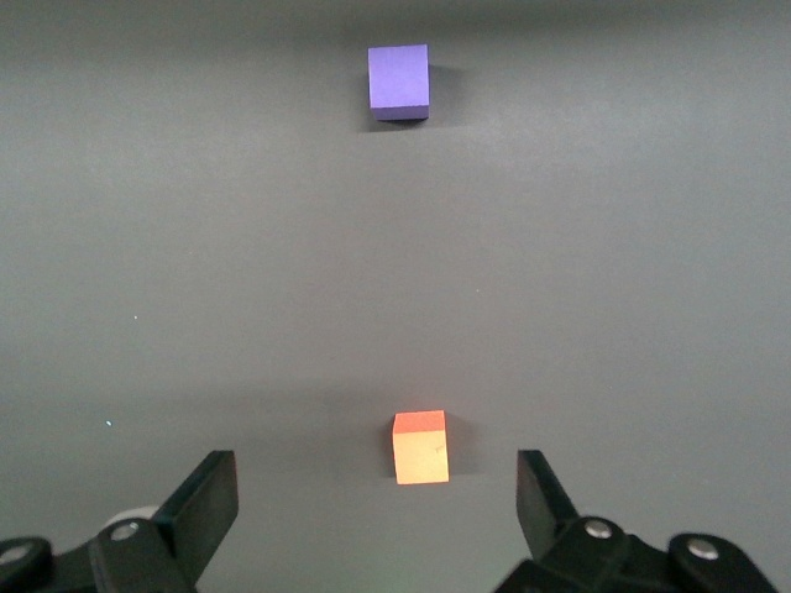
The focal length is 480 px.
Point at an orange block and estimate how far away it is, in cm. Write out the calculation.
Position in the image: (418, 431)
Opposite edges: (417, 413), (422, 482)
Apparent size = sqrt((422 - 417)**2 + (482 - 413)**2) = 69 px
Real size ~ 8.0 cm
Distance from the camera = focal length * real size / apparent size = 480 * 8.0 / 69 = 55.7 cm
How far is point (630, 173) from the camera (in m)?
0.546
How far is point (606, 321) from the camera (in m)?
0.571
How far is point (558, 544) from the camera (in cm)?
10.8
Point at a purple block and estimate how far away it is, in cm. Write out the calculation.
Position in the image: (397, 68)
Opposite edges: (397, 47), (400, 118)
Apparent size = sqrt((400 - 397)**2 + (118 - 47)**2) = 71 px
Real size ~ 7.2 cm
Distance from the camera = focal length * real size / apparent size = 480 * 7.2 / 71 = 48.7 cm
